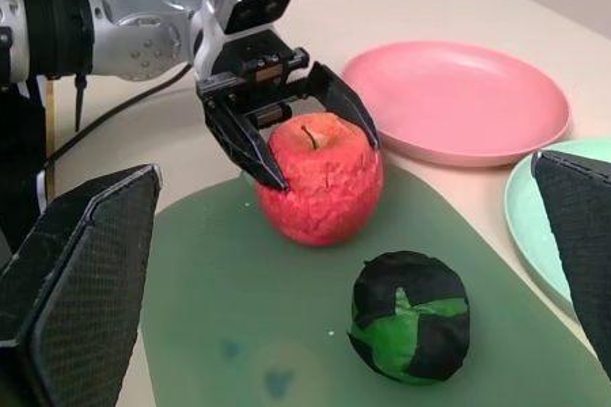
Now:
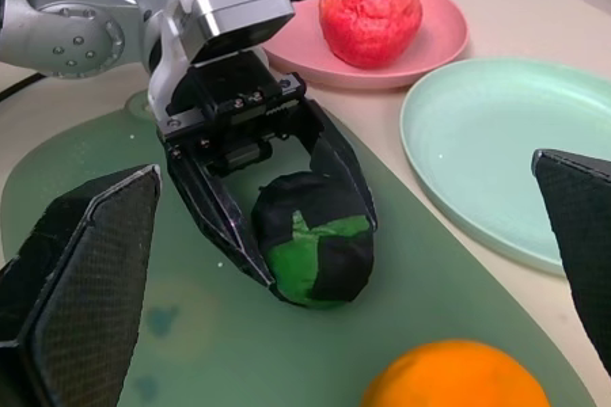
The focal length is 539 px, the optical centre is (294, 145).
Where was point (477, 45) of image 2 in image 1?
[579, 126]
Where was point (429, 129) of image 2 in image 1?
[532, 210]
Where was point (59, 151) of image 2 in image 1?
[183, 215]
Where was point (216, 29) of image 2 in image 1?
moved
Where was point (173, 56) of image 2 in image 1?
moved
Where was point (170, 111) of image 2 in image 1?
moved
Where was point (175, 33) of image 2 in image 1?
moved
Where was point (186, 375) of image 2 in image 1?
out of view
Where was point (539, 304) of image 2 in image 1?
out of view
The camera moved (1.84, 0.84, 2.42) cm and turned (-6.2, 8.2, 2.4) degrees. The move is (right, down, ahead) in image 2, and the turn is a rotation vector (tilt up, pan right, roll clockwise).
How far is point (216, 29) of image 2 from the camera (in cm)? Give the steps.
Same point in image 1: it moved, so can't triangulate
Depth by eye ≈ 21.0 cm
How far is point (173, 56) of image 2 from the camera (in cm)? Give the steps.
Same point in image 1: it moved, so can't triangulate
Depth by eye ≈ 24.6 cm
